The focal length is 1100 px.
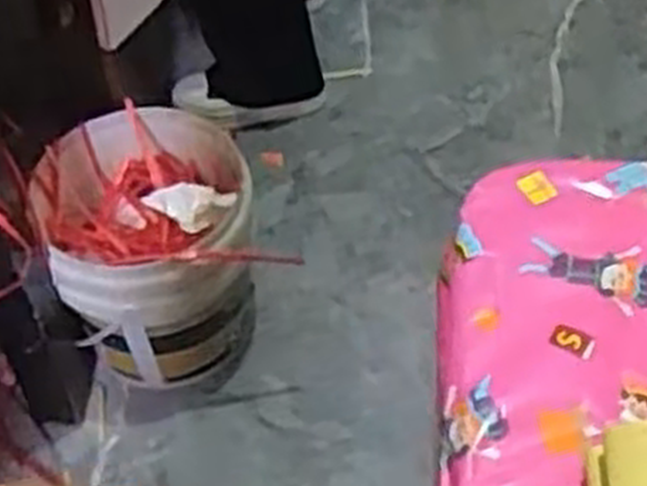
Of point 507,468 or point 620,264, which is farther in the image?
point 620,264

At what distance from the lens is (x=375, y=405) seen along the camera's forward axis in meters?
1.381

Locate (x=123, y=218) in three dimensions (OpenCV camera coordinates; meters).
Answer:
(-0.239, -0.031, 1.368)

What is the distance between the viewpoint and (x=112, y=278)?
1.224 meters

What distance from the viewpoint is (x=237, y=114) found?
5.479ft

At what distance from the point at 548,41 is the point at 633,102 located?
0.623 feet

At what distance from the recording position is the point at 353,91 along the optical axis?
68.58 inches

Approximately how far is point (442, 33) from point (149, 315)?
823 millimetres

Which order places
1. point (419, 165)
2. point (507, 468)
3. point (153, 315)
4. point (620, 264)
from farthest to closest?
1. point (419, 165)
2. point (153, 315)
3. point (620, 264)
4. point (507, 468)

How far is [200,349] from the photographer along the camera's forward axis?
1.361 metres

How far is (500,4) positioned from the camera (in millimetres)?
1916

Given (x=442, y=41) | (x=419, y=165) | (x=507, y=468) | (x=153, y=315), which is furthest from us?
(x=442, y=41)

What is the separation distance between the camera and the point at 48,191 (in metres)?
1.335

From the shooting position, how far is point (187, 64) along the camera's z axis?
1.661m

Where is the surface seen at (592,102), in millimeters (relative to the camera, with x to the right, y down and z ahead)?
(422, -219, 1682)

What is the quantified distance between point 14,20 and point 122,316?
690mm

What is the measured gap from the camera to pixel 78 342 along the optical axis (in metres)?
1.329

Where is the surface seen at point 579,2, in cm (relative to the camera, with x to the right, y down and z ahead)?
(43.2, -40.7, 179.9)

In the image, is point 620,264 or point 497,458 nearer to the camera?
point 497,458

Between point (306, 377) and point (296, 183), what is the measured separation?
31.2 centimetres

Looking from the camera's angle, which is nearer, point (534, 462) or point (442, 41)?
point (534, 462)

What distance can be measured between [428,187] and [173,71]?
426mm

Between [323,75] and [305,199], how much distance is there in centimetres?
21.0
